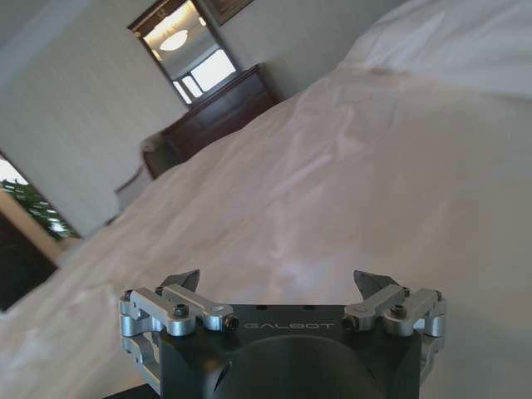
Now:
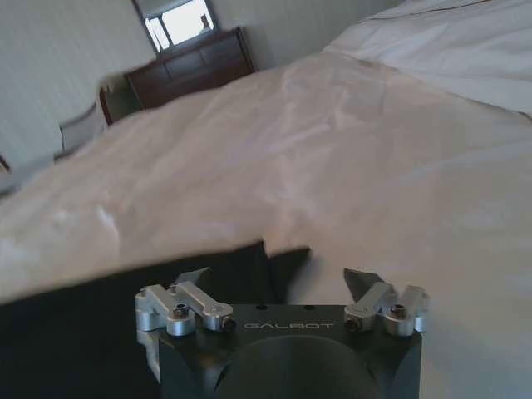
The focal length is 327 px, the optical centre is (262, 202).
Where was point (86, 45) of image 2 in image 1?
[126, 115]
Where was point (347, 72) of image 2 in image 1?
[355, 87]
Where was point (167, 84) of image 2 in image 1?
[201, 133]
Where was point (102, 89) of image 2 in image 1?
[144, 150]
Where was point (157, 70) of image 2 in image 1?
[190, 121]
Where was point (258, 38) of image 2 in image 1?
[279, 70]
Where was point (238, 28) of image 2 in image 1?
[256, 66]
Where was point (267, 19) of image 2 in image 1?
[284, 50]
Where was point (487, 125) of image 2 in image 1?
[512, 123]
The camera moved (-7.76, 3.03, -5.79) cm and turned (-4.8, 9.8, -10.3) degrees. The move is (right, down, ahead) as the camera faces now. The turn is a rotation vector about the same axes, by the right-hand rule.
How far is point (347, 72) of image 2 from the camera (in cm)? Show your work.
Same point in image 1: (355, 87)
Lens distortion: small
Corrected for the turn = (355, 87) rotated by (4.8, -9.8, 10.3) degrees = (320, 74)
Disparity in x = 320 − 347 = -27 px
Pixels from centre = 320 − 262 = 58 px
Depth = (focal length × move right − pixels from centre × move ahead) ÷ disparity = (327 × (-7.76) − 58 × (-5.79)) ÷ (-27) = (-2537.52 − (-335.82)) ÷ (-27) = -2201.7 ÷ (-27) = 81.5 cm
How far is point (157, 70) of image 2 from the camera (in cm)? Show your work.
Same point in image 1: (190, 121)
Lens distortion: small
Corrected for the turn = (190, 121) rotated by (4.8, -9.8, 10.3) degrees = (146, 68)
Disparity in x = 146 − 157 = -11 px
Pixels from centre = 146 − 262 = -116 px
Depth = (focal length × move right − pixels from centre × move ahead) ÷ disparity = (327 × (-7.76) − (-116) × (-5.79)) ÷ (-11) = (-2537.52 − 671.64) ÷ (-11) = -3209.16 ÷ (-11) = 291.7 cm
